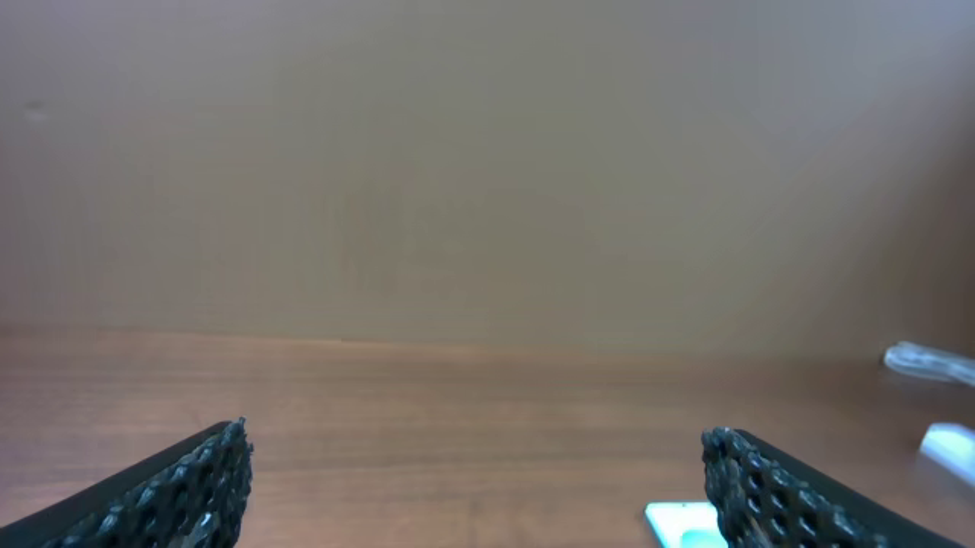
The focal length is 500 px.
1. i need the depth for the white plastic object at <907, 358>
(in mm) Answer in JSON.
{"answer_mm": 786}
